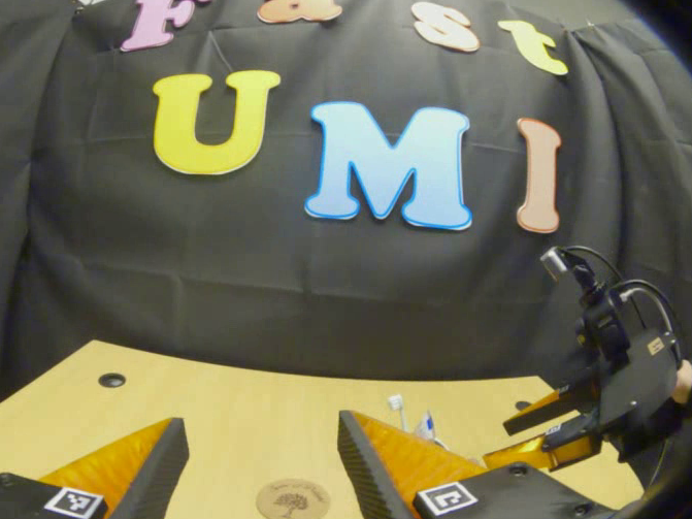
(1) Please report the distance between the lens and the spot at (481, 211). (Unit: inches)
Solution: Roughly 32.0 in.
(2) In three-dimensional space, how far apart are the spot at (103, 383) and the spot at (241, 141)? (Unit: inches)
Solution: Best guess: 30.1 in.
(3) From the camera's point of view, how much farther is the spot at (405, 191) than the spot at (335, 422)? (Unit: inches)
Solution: 9.6 in farther.
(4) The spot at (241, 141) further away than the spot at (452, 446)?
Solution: yes
